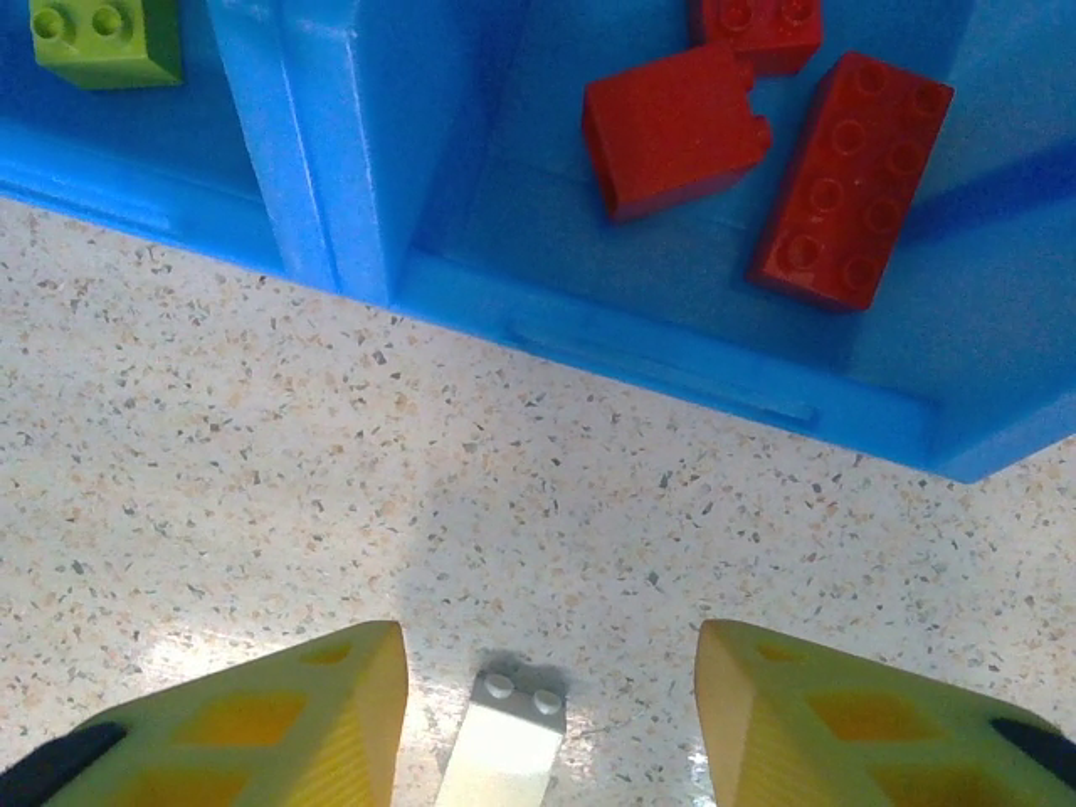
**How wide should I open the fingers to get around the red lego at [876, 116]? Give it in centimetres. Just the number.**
3.4

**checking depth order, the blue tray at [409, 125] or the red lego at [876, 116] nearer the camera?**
blue tray

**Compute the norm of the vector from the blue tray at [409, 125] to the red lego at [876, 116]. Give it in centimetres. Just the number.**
12.9

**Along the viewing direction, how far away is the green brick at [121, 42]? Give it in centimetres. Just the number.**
18.0

